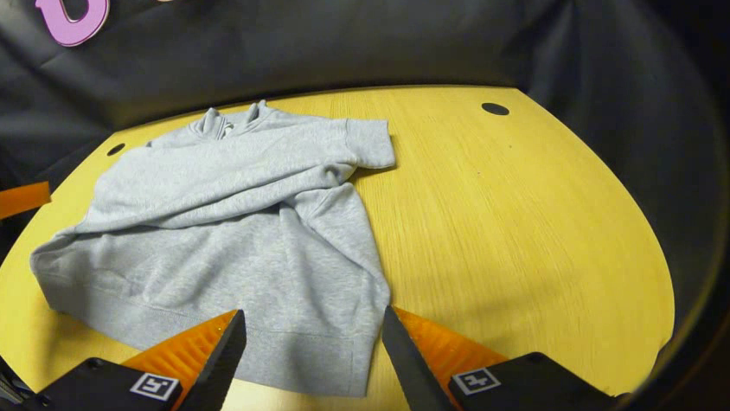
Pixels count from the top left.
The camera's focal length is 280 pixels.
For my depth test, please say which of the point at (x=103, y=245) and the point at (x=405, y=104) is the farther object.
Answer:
The point at (x=405, y=104)
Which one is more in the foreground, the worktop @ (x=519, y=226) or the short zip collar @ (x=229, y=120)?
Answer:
The worktop
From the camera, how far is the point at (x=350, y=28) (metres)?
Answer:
0.431m
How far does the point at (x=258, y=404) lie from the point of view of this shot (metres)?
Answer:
0.137m
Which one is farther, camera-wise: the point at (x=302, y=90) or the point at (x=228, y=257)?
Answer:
The point at (x=302, y=90)
